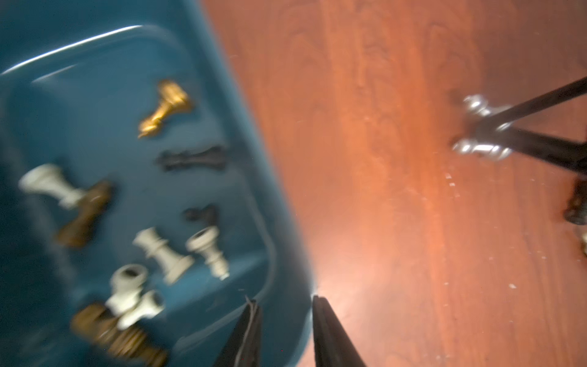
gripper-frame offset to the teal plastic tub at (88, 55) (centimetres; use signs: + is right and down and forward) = (-15, -10, 11)
